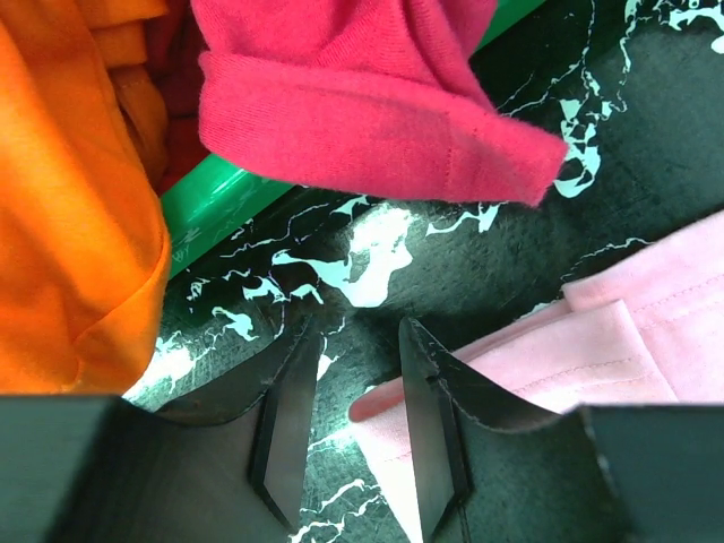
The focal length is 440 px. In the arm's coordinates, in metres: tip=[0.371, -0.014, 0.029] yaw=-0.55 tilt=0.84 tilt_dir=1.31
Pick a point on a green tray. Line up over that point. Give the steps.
Green tray: at (220, 195)
Going straight down, the gripper lands at: (373, 323)
Offset right in the picture ≈ -0.025 m
Offset up in the picture ≈ 0.042 m
Picture right, in the arm's axes = (cos(yaw), sin(yaw)) = (cos(-0.55), sin(-0.55)) = (0.853, -0.523)
Picture up, in the arm's axes = (-sin(yaw), cos(yaw)) = (0.523, 0.853)
Move = offset right × picture right + offset up × picture up = -0.025 × (0.853, -0.523) + 0.042 × (0.523, 0.853) = (0.001, 0.049) m
New position = tip + move = (0.371, -0.014) + (0.001, 0.049) = (0.372, 0.035) m
Length of the move = √(0.001² + 0.049²) = 0.049 m
Already lined up (within 0.02 m)? 0.049 ≥ 0.02, so no
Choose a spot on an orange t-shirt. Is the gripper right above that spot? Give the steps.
Orange t-shirt: at (84, 236)
Going straight down, the gripper lands at: (373, 323)
Offset right in the picture ≈ -0.044 m
Offset up in the picture ≈ 0.030 m
Picture right, in the arm's axes = (cos(yaw), sin(yaw)) = (cos(-0.55), sin(-0.55)) = (0.853, -0.523)
Picture up, in the arm's axes = (-sin(yaw), cos(yaw)) = (0.523, 0.853)
Move = offset right × picture right + offset up × picture up = -0.044 × (0.853, -0.523) + 0.030 × (0.523, 0.853) = (-0.022, 0.049) m
New position = tip + move = (0.371, -0.014) + (-0.022, 0.049) = (0.349, 0.035) m
Length of the move = √((-0.022)² + 0.049²) = 0.054 m
Lined up (within 0.02 m)? 0.054 ≥ 0.02, so no
